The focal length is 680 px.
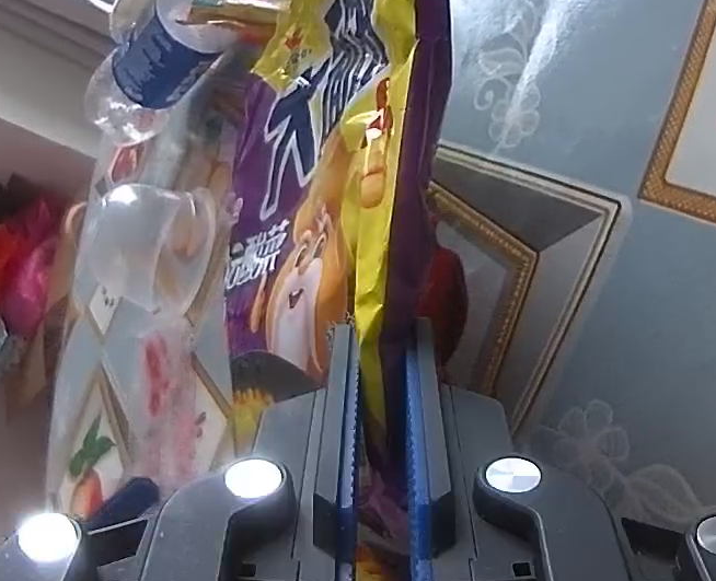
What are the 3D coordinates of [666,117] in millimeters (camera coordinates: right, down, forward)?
(79, -43, 157)

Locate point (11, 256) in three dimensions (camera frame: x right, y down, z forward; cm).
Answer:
(-73.3, -4.8, 129.6)

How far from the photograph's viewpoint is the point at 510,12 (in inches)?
8.50

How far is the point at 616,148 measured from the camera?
16.8 centimetres

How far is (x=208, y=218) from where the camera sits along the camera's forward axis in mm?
373

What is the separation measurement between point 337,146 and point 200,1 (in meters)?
0.225

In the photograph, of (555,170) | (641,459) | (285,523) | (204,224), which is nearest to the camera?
(285,523)

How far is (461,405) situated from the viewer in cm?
10.1

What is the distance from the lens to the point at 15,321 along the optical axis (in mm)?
1310

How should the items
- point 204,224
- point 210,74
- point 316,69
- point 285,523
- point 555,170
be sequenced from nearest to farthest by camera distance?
point 285,523 → point 316,69 → point 555,170 → point 204,224 → point 210,74

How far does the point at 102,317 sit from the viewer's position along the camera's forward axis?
48.0 cm

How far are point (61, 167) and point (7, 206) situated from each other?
0.163 m

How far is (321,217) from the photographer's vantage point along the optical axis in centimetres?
14.0

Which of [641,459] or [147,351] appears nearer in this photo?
[641,459]

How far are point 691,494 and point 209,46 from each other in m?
0.361

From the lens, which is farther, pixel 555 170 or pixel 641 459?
pixel 555 170

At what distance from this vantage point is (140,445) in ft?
1.192

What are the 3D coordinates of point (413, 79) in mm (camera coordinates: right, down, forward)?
(10, -40, 123)

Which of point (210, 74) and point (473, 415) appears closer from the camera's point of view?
point (473, 415)

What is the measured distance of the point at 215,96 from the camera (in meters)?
0.428

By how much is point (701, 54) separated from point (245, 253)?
12.9cm

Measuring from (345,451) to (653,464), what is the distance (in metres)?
0.082

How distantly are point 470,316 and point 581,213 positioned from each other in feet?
0.148
